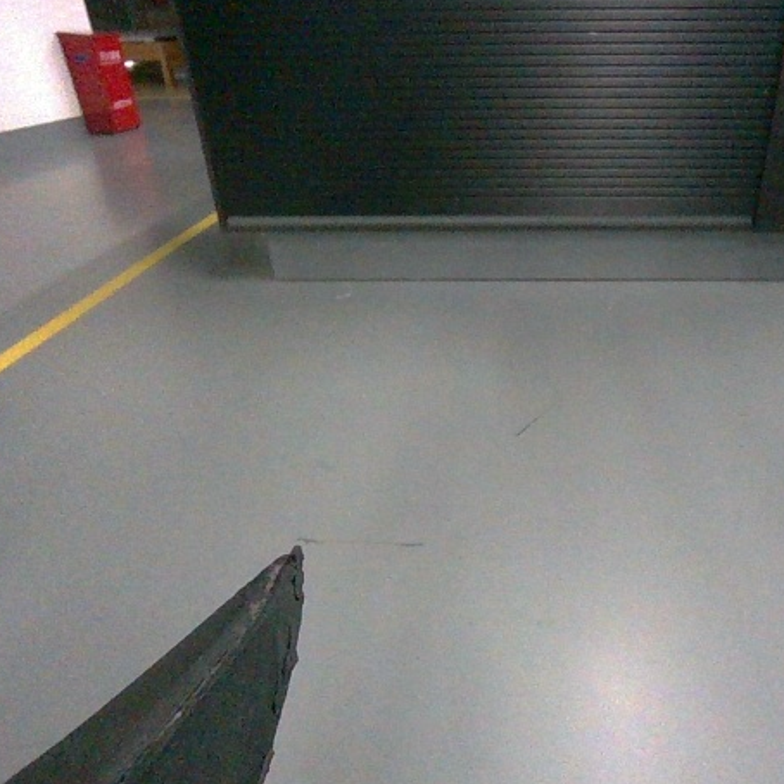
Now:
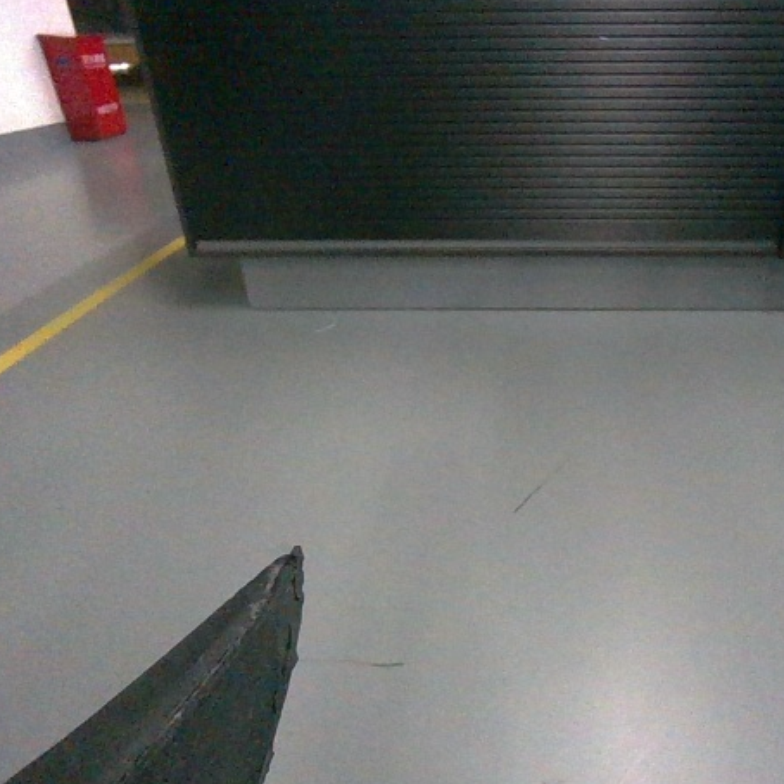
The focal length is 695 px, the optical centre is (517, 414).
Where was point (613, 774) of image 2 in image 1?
[595, 621]
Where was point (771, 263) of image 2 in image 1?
[746, 237]
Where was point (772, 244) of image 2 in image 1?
[747, 219]
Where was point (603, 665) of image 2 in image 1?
[589, 549]
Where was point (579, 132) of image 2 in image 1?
[574, 117]
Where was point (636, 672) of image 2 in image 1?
[616, 553]
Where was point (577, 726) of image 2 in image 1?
[566, 590]
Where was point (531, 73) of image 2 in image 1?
[530, 64]
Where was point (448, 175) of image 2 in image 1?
[456, 156]
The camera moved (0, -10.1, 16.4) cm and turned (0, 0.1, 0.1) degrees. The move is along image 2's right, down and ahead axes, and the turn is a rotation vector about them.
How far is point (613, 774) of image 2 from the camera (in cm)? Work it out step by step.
Match in image 1: (595, 621)
Lens distortion: small
With the camera's turn undone = (595, 621) rotated by (0, -0.1, -0.1) degrees = (594, 621)
Parallax in y = 621 - 774 = -153 px
Pixels from centre = 621 - 414 = 207 px
Depth = (focal length · move down - pixels from centre · move ahead) / parallax = (695 · (-10.1) - 207 · 16.4) / (-153) = (-7019.5 - 3394.8) / (-153) = -10414.3 / (-153) = 68.1 cm
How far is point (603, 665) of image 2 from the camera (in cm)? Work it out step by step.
Match in image 1: (589, 549)
Lens distortion: small
With the camera's turn undone = (589, 549) rotated by (0, -0.1, -0.1) degrees = (588, 549)
Parallax in y = 549 - 665 = -116 px
Pixels from centre = 549 - 414 = 135 px
Depth = (focal length · move down - pixels from centre · move ahead) / parallax = (695 · (-10.1) - 135 · 16.4) / (-116) = (-7019.5 - 2214) / (-116) = -9233.5 / (-116) = 79.6 cm
